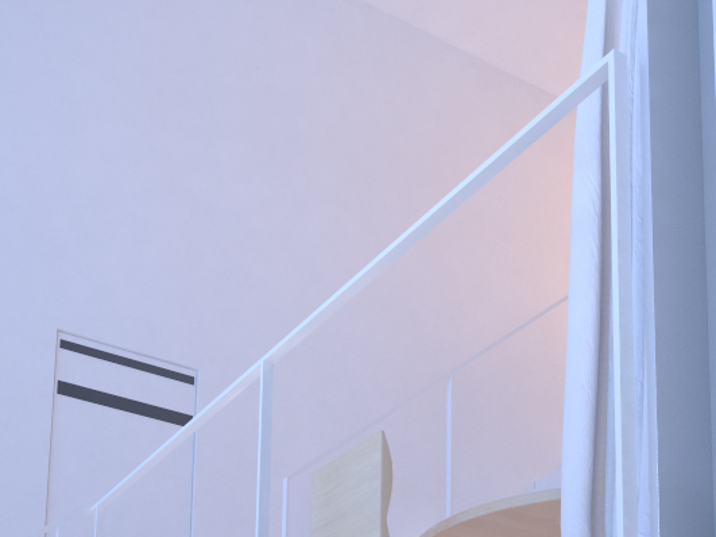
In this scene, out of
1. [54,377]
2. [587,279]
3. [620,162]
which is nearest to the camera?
[620,162]

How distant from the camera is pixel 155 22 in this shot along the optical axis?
3352 millimetres

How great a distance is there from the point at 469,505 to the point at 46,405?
49.7 inches

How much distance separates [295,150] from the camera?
3.45 m

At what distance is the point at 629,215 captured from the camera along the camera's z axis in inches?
45.1

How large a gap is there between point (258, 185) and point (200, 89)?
0.28 meters

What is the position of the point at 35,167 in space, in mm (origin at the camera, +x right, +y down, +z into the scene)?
(-774, -233, 2938)

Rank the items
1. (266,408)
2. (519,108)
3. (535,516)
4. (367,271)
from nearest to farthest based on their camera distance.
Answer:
(367,271) < (266,408) < (535,516) < (519,108)

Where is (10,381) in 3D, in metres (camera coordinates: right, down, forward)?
(-0.79, 0.22, 2.63)

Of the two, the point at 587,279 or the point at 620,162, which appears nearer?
the point at 620,162

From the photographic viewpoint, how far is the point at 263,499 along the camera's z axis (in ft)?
5.16

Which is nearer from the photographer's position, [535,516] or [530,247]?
[535,516]

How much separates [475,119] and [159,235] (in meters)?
1.25

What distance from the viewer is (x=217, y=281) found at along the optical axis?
10.2 ft

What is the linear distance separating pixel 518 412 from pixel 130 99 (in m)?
1.38

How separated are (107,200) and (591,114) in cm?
180

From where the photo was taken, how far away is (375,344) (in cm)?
331

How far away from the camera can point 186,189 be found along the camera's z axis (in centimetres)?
317

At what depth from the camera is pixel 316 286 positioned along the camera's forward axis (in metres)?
3.28

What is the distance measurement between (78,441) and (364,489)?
47.0 inches

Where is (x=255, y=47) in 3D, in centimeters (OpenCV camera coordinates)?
(-29, -55, 352)

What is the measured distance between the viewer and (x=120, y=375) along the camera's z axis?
2.81 m

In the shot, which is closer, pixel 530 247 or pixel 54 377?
pixel 54 377
